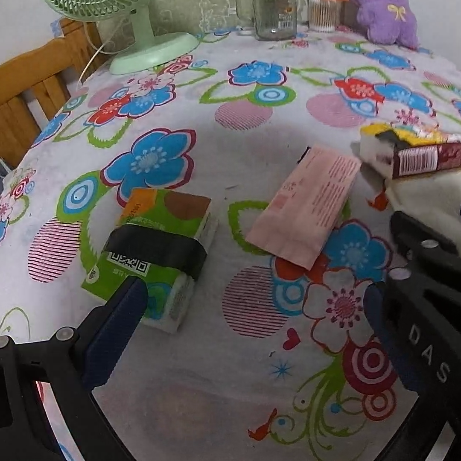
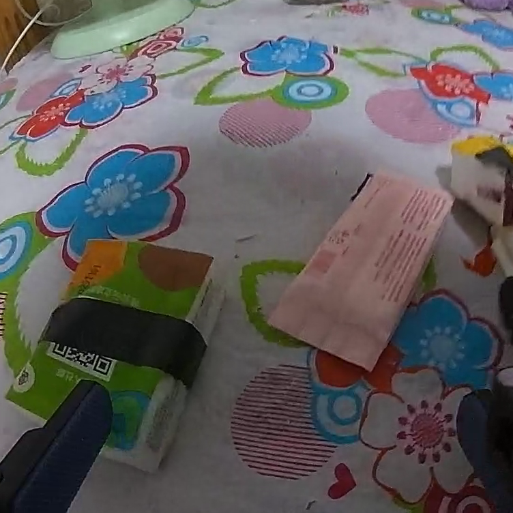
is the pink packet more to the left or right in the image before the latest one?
right

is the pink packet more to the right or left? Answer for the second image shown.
right

